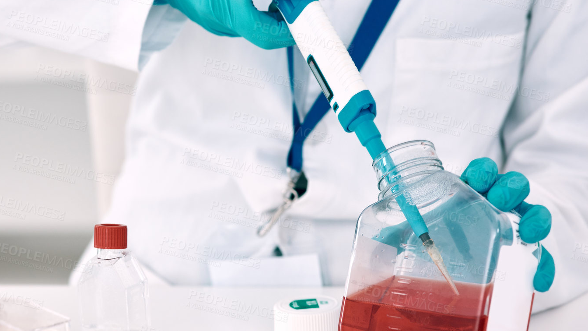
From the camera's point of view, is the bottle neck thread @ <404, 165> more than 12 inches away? Yep
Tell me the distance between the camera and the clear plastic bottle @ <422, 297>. The depth is 22.9 inches.
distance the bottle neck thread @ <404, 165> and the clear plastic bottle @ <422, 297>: Looks like 3.5 inches.
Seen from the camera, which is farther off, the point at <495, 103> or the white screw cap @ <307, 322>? The point at <495, 103>, I'd say.
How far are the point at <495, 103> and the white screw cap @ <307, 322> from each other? Roughly 12.5 inches.
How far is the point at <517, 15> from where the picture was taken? It's about 33.6 inches away.
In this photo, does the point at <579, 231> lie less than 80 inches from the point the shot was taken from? Yep
